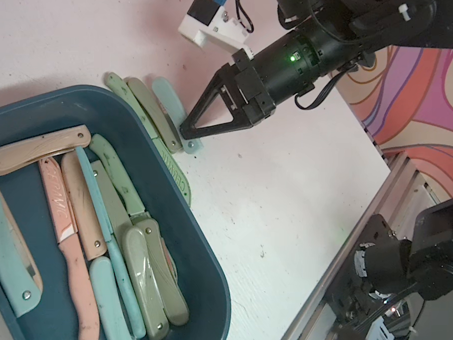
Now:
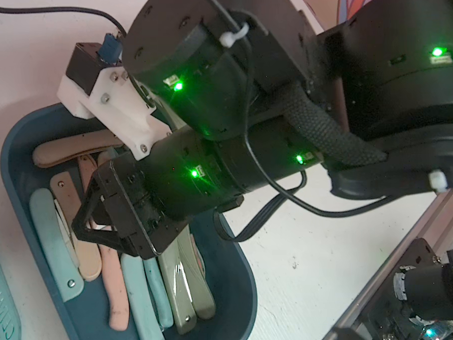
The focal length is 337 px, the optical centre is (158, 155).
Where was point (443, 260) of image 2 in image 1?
[398, 234]
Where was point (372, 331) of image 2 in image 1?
[336, 310]
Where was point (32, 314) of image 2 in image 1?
out of view
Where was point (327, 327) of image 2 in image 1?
[294, 312]
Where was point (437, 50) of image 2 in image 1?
moved
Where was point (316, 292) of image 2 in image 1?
[283, 278]
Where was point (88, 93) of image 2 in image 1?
moved
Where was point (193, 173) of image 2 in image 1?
moved
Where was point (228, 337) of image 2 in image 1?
out of view
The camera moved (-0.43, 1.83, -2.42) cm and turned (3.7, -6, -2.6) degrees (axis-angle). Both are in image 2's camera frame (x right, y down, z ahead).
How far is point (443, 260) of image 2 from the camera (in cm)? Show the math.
Same point in image 1: (398, 234)
Lens distortion: small, but non-square pixels can throw off triangulation
Depth: about 51.2 cm
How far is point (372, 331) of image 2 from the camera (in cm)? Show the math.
Same point in image 1: (336, 310)
Lens distortion: small, but non-square pixels can throw off triangulation
Depth: about 40.4 cm
